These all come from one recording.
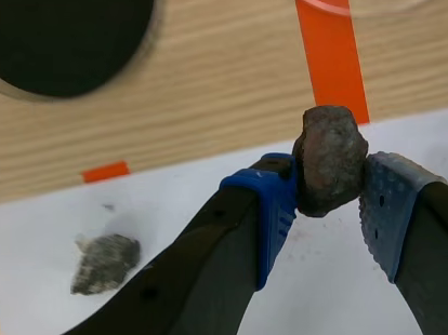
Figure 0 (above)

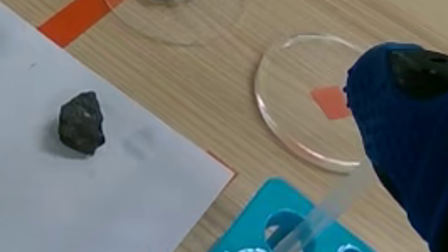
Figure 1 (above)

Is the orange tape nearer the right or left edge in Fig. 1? left
